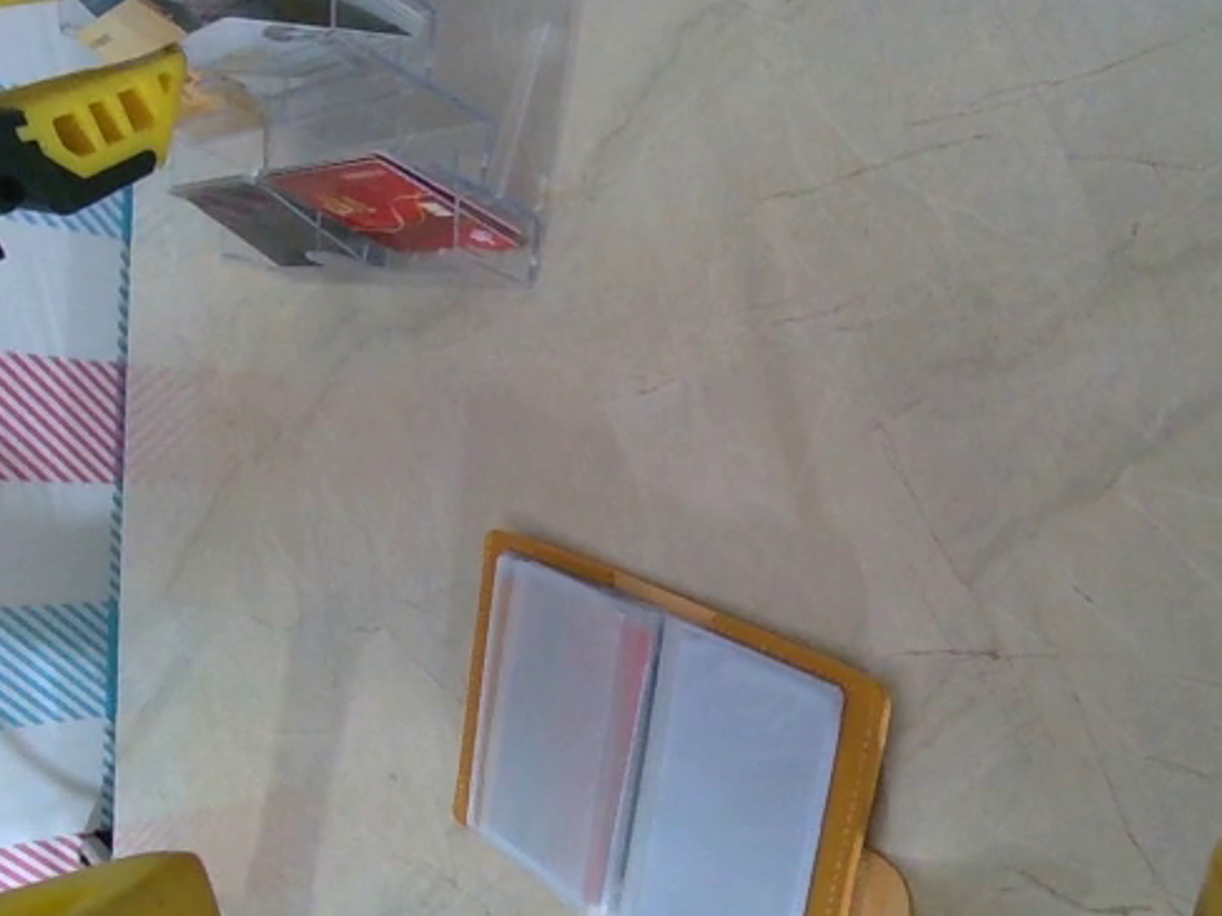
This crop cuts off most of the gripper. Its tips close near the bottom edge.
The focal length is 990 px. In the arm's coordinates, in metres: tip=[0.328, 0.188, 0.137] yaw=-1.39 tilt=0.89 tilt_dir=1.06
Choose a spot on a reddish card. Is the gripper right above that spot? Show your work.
Reddish card: pixel (618, 724)
Where the gripper would land: (1169, 742)
Gap right in the picture ≈ -0.146 m
Gap up in the picture ≈ -0.007 m
Picture right, in the arm's axes = (cos(yaw), sin(yaw)) = (cos(-1.39), sin(-1.39)) = (0.180, -0.984)
Picture up, in the arm's axes = (-sin(yaw), cos(yaw)) = (0.984, 0.180)
Move = gap right × picture right + gap up × picture up = -0.146 × (0.180, -0.984) + (-0.007) × (0.984, 0.180) = (-0.033, 0.142) m
Goal = tip + move = (0.328, 0.188) + (-0.033, 0.142) = (0.295, 0.330) m
Length of the move = √((-0.033)² + 0.142²) = 0.146 m
Lined up (within 0.02 m)? 0.146 ≥ 0.02, so no
